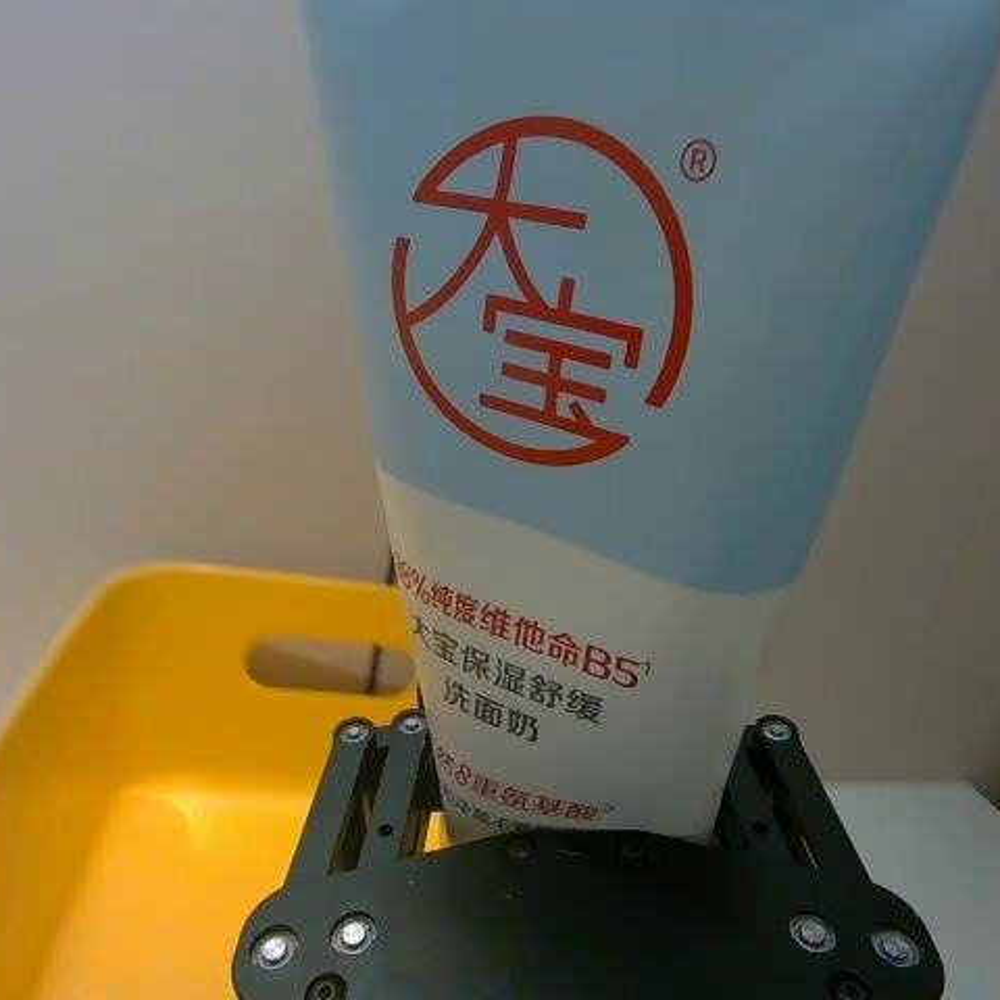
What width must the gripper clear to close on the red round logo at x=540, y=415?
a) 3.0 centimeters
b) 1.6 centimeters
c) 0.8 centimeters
a) 3.0 centimeters
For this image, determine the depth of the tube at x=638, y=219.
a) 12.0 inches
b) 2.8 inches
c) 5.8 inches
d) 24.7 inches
b) 2.8 inches
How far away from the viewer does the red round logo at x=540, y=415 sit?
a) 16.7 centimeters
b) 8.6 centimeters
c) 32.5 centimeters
b) 8.6 centimeters
